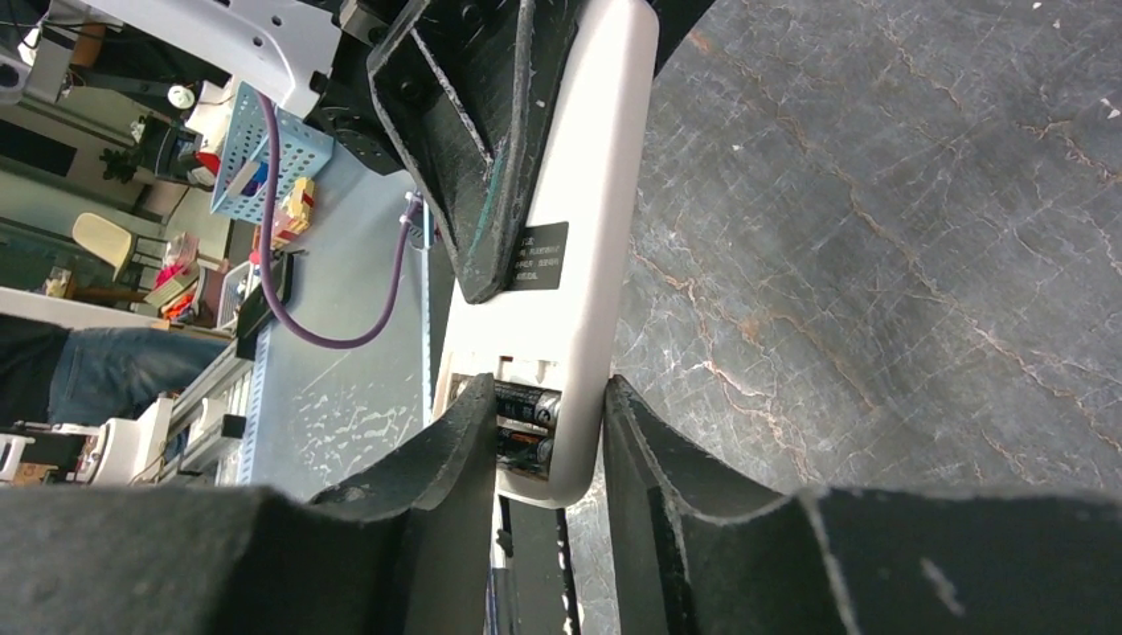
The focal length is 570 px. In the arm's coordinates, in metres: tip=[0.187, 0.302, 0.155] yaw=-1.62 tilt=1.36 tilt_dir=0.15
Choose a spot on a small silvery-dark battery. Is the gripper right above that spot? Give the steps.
Small silvery-dark battery: at (524, 446)
Going straight down, the gripper lands at: (780, 455)
Error right in the picture: about 0.001 m
Error up in the picture: about -0.018 m
Picture right, in the arm's axes = (cos(yaw), sin(yaw)) = (cos(-1.62), sin(-1.62)) = (-0.049, -0.999)
Picture up, in the arm's axes = (-sin(yaw), cos(yaw)) = (0.999, -0.049)
Move = error right * picture right + error up * picture up = 0.001 * (-0.049, -0.999) + (-0.018) * (0.999, -0.049) = (-0.018, 0.000) m
Goal = tip + move = (0.187, 0.302) + (-0.018, 0.000) = (0.169, 0.302) m
Distance to move = sqrt((-0.018)^2 + 0.000^2) = 0.018 m
Lined up (within 0.02 m)? 0.018 < 0.02, so yes
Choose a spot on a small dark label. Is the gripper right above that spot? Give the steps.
Small dark label: at (539, 257)
Going straight down, the gripper lands at: (780, 455)
Error right in the picture: about 0.011 m, ignoring height (the point only appears left of the landing spot because of the viewpoint)
Error up in the picture: about 0.027 m
Picture right, in the arm's axes = (cos(yaw), sin(yaw)) = (cos(-1.62), sin(-1.62)) = (-0.049, -0.999)
Picture up, in the arm's axes = (-sin(yaw), cos(yaw)) = (0.999, -0.049)
Move = error right * picture right + error up * picture up = 0.011 * (-0.049, -0.999) + 0.027 * (0.999, -0.049) = (0.026, -0.012) m
Goal = tip + move = (0.187, 0.302) + (0.026, -0.012) = (0.213, 0.290) m
Distance to move = sqrt(0.026^2 + (-0.012)^2) = 0.029 m
Lined up (within 0.02 m)? 0.029 >= 0.02, so no
